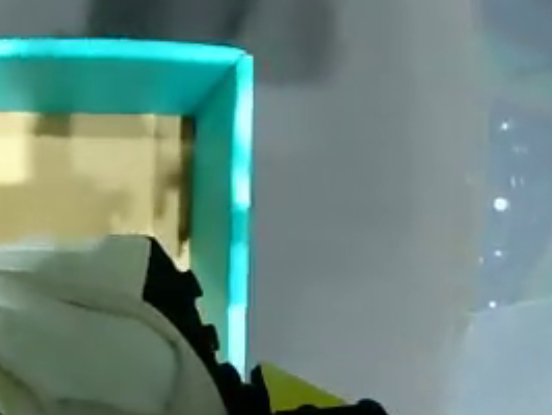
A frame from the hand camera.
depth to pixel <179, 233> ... 32.1 cm
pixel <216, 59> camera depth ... 18.4 cm
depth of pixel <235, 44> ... 32.7 cm
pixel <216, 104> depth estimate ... 23.0 cm
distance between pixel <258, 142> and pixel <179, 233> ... 9.3 cm
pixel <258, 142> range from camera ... 33.9 cm
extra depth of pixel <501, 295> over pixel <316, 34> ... 106.4 cm
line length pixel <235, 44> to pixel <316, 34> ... 7.0 cm
